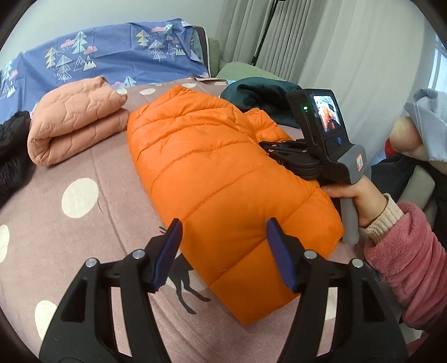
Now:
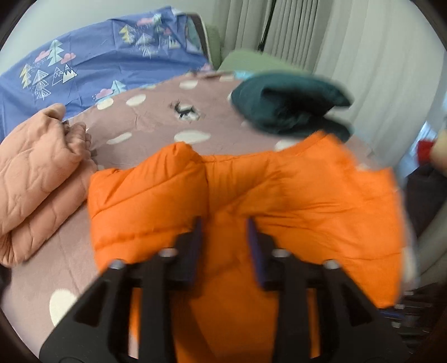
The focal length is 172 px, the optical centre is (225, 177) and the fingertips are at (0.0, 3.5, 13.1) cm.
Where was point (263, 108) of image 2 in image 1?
[237, 98]
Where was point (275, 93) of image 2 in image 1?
[247, 88]
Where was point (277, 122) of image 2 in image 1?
[246, 108]
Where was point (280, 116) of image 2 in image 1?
[248, 104]
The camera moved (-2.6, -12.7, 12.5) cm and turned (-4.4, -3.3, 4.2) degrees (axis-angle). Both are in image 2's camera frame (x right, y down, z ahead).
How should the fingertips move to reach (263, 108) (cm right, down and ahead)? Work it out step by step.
Same point in image 1: (237, 98)
Lens distortion: too large to triangulate
Depth ≈ 31.6 cm
Right of the camera ≈ 7.4 cm
Down from the camera ≈ -13.7 cm
Offset = (right, down, depth) - fingertips = (7.4, -13.7, 31.6) - (0.0, 3.5, 13.1) = (7.4, -17.2, 18.5) cm
Between the fingers? no
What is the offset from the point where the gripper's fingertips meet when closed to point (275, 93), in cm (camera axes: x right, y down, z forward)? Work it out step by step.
Same point in image 1: (247, 88)
Lens distortion: too large to triangulate
Depth ≈ 28.4 cm
Right of the camera ≈ 9.2 cm
Down from the camera ≈ -15.6 cm
Offset = (right, down, depth) - fingertips = (9.2, -15.6, 28.4) - (0.0, 3.5, 13.1) = (9.2, -19.1, 15.3) cm
Between the fingers? no
